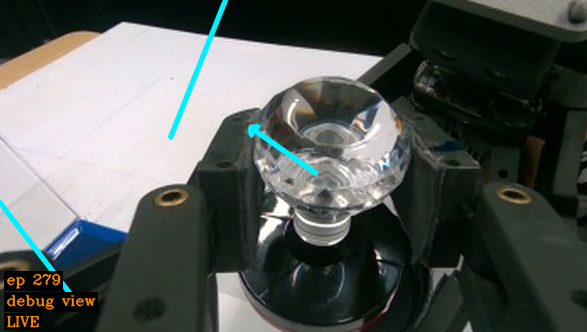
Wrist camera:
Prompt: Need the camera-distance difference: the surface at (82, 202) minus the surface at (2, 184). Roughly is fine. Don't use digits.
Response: six centimetres

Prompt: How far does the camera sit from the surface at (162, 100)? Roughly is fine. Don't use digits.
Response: thirty-nine centimetres

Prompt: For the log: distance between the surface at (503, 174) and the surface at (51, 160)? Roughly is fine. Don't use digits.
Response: thirty-four centimetres

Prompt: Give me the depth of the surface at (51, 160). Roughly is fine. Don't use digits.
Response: thirty-two centimetres

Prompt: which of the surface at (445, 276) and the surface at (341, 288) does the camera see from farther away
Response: the surface at (445, 276)

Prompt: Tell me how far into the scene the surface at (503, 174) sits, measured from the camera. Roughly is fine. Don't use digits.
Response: thirteen centimetres

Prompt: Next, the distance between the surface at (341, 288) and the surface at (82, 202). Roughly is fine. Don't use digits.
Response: twenty-five centimetres

